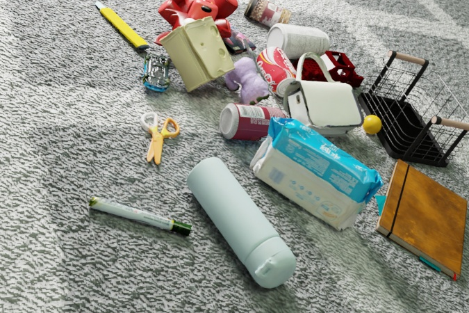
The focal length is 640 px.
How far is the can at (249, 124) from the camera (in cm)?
114.3
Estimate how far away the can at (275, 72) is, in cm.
133.0
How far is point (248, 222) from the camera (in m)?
0.896
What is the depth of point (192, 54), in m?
1.157
